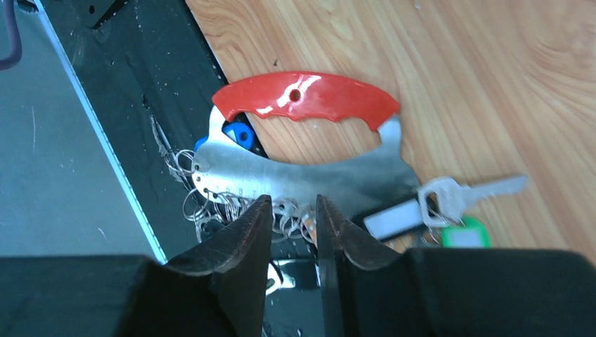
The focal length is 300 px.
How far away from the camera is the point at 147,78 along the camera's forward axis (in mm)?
224

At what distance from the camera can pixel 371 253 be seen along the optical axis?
7.6 centimetres

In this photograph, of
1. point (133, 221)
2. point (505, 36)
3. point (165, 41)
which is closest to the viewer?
point (505, 36)

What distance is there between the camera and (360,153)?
176mm

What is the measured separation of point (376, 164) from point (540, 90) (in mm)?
83

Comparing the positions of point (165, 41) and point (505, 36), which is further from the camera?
point (165, 41)

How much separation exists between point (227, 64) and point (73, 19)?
0.152 m

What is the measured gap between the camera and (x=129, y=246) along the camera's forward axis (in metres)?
0.256

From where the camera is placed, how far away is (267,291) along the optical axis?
20.7 centimetres

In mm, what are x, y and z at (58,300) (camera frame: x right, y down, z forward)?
(-25, 14, 32)

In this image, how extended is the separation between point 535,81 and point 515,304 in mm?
153

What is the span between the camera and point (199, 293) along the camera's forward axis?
0.158 feet

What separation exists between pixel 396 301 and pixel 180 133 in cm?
20.8

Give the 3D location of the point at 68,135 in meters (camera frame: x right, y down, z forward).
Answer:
(-0.203, -0.028, 0.268)

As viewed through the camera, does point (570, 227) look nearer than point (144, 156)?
Yes

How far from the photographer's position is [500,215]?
0.501 ft

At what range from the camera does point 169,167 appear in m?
0.225

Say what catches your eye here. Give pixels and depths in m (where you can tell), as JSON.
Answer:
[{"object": "silver key", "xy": [464, 193], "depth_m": 0.148}, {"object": "keyring", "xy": [302, 98]}, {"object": "green tag", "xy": [464, 232], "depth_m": 0.156}, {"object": "blue-headed key", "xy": [239, 133], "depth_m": 0.201}, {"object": "black base rail", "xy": [140, 84], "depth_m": 0.227}]
